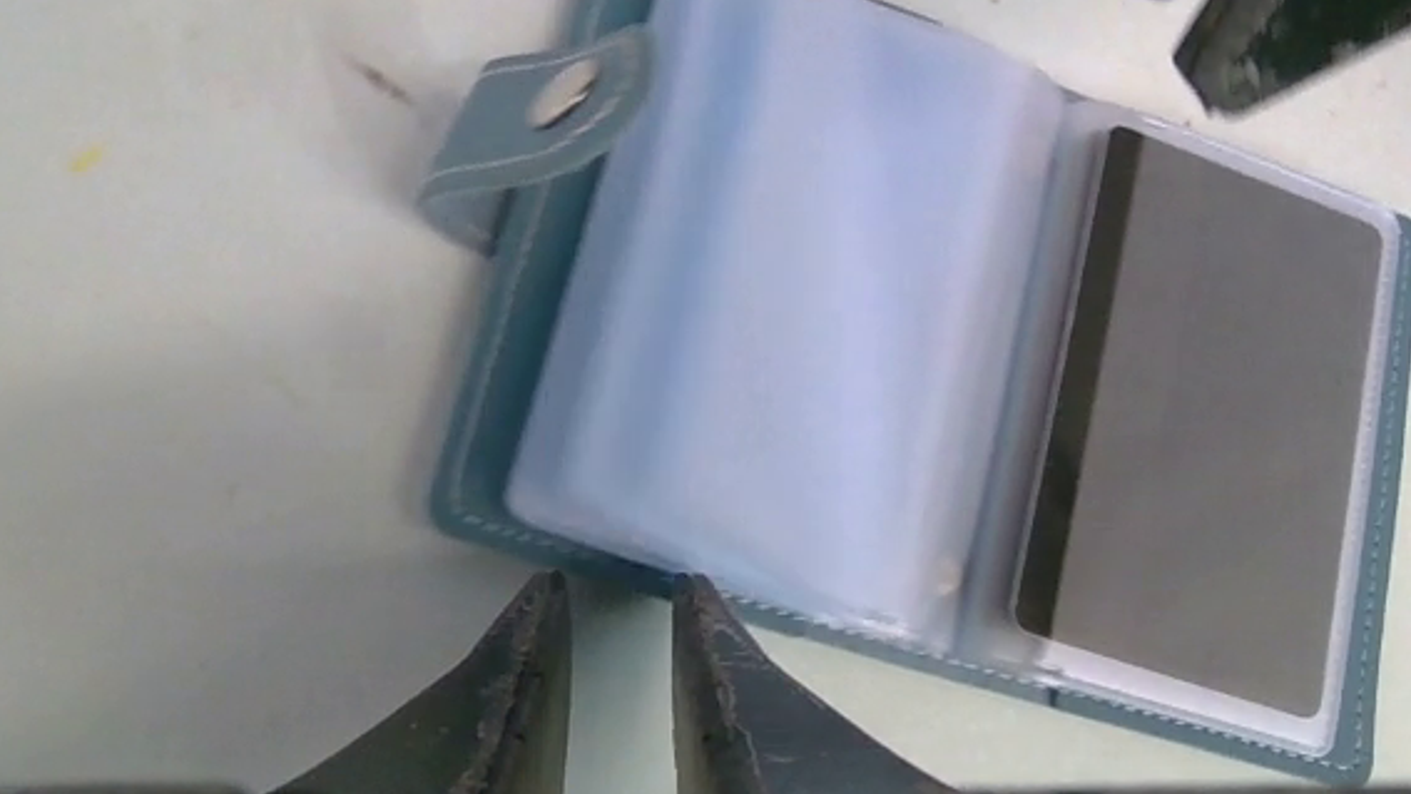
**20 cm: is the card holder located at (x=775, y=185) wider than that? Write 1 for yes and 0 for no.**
0

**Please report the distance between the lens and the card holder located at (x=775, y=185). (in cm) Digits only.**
16.1

